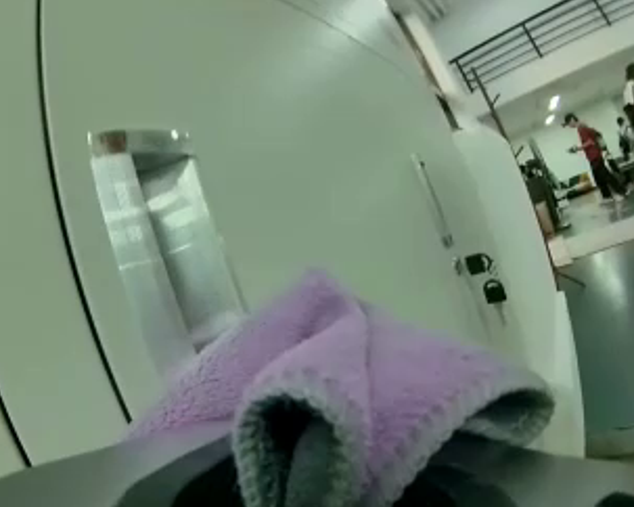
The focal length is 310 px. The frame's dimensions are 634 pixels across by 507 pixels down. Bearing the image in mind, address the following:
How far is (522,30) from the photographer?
14.587ft

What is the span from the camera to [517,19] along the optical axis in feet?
14.345

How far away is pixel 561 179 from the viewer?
4.745 m

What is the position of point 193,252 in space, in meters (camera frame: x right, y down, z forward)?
(-0.045, 0.000, 0.110)

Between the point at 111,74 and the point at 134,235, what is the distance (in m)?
0.069

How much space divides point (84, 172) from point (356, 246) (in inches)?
5.74

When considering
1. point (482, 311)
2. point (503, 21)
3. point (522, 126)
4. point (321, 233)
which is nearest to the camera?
point (321, 233)

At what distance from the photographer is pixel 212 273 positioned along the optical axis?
0.114 meters

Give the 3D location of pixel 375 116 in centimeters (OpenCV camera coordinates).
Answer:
(5.5, -12.8, 28.0)

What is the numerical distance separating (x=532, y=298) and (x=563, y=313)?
30.0cm

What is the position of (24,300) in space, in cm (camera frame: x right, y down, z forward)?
(-7.9, 1.3, 6.5)

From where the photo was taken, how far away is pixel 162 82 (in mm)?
118

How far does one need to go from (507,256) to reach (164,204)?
0.596m

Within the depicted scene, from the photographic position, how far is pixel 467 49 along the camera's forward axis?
198.20 inches

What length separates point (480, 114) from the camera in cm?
522.1

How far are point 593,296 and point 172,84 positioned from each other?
254.1cm

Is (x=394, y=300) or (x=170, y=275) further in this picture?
(x=394, y=300)

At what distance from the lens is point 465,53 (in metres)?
5.084

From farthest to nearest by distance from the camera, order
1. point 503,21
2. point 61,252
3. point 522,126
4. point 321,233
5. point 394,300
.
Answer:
1. point 522,126
2. point 503,21
3. point 394,300
4. point 321,233
5. point 61,252

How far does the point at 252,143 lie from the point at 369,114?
0.163 meters

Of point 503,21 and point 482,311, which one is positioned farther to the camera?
point 503,21

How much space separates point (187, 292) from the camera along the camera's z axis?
0.340 ft

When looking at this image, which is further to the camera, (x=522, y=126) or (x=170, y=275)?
(x=522, y=126)
